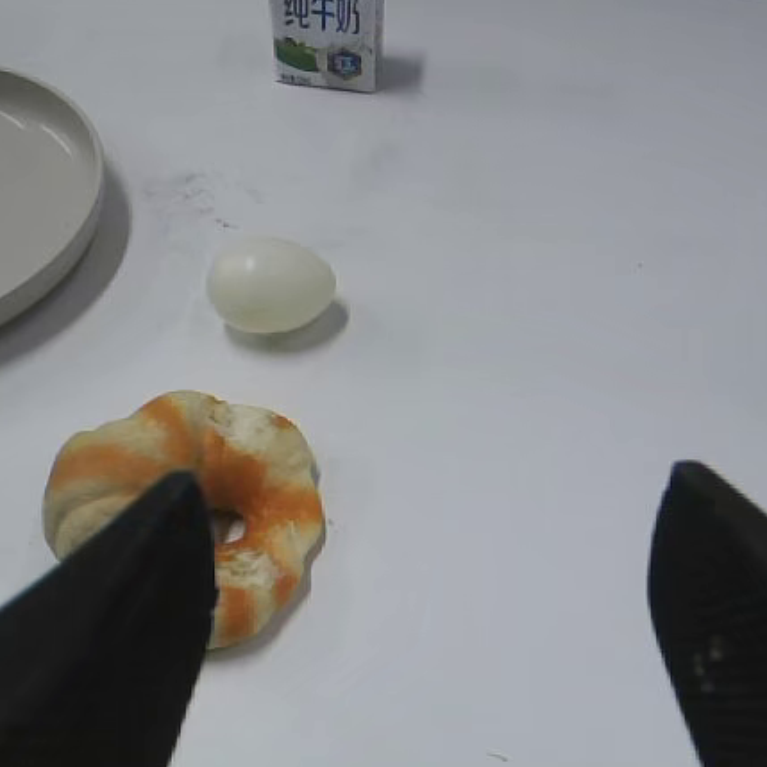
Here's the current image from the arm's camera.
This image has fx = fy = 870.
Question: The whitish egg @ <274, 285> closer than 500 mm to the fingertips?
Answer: yes

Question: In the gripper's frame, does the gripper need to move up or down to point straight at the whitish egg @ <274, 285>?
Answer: down

